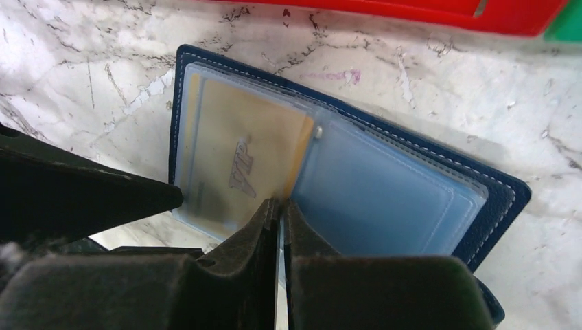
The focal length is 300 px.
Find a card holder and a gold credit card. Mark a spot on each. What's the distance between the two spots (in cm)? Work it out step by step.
Card holder: pixel (394, 196), depth ≈ 12.5 cm
Gold credit card: pixel (247, 134), depth ≈ 14.5 cm
Gap across the image ≈ 7.1 cm
Depth gap = 14.5 − 12.5 = 2.0 cm
Straight-line distance = √(gap across the image² + depth gap²) = √(7.1² + 2.0²) = 7.4 cm
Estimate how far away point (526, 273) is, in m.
0.121
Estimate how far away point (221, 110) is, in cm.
14.6
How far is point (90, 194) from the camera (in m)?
0.134
